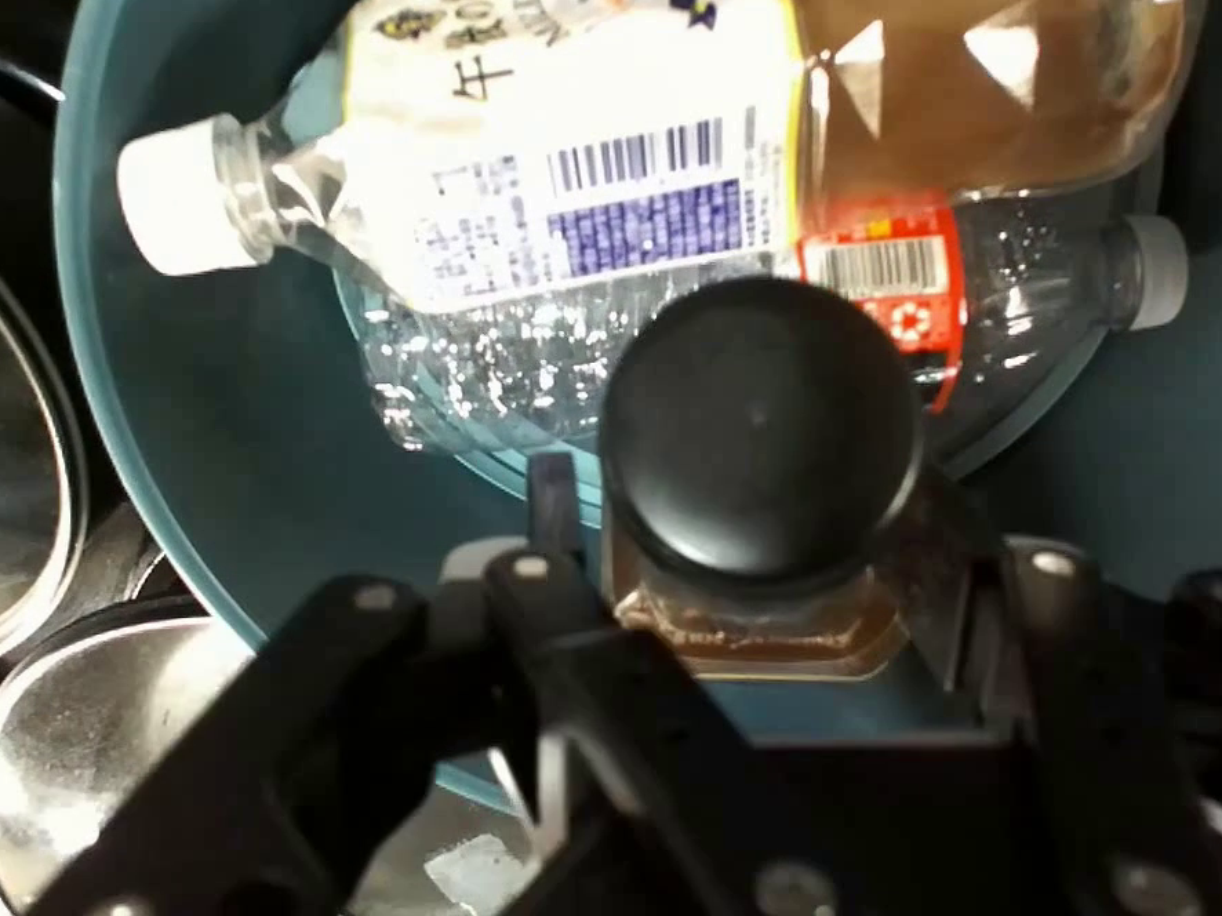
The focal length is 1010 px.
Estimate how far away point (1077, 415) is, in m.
0.289
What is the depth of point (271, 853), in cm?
8.2
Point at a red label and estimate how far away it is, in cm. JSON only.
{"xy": [886, 258], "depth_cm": 23.1}
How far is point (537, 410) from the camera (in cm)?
26.2
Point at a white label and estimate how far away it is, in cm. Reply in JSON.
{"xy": [574, 83], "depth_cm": 19.1}
